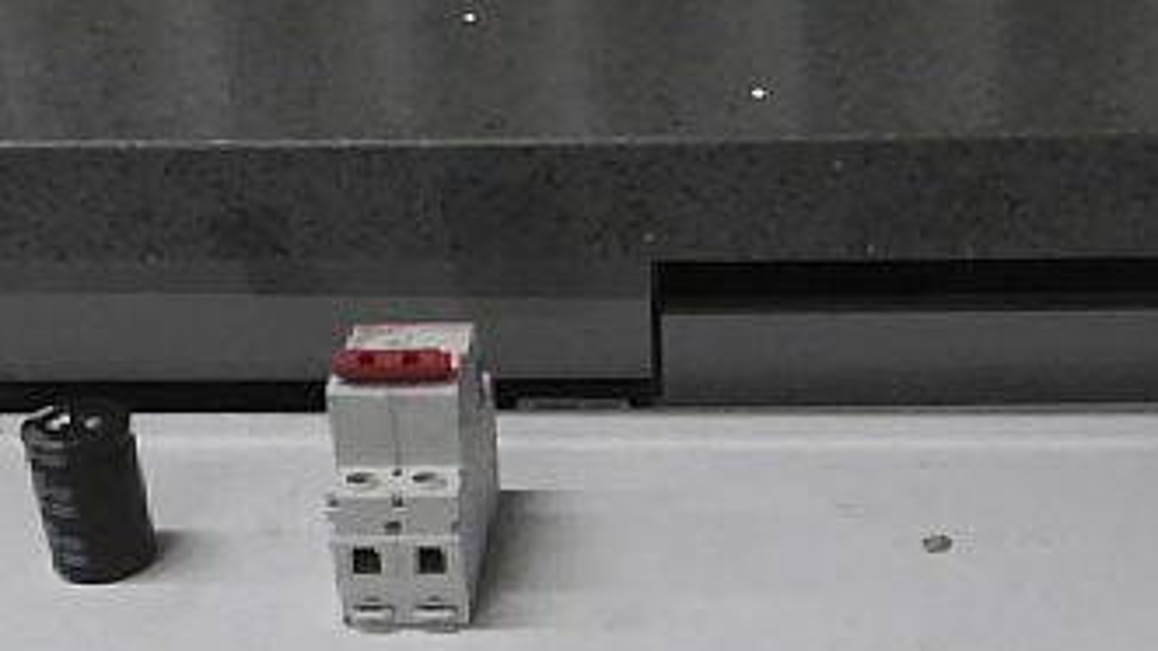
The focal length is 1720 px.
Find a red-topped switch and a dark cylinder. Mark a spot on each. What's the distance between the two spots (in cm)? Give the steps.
Red-topped switch: at (411, 484), depth ≈ 45.1 cm
Dark cylinder: at (92, 484), depth ≈ 48.2 cm
Offset in the image plane ≈ 9.2 cm
Depth offset = 48.2 - 45.1 = 3.1 cm
Total distance = √(offset in the image plane² + depth offset²) = √(9.2² + 3.1²) = 9.7 cm
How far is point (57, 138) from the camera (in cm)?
54.3
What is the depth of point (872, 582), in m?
0.483
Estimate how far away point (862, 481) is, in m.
0.533
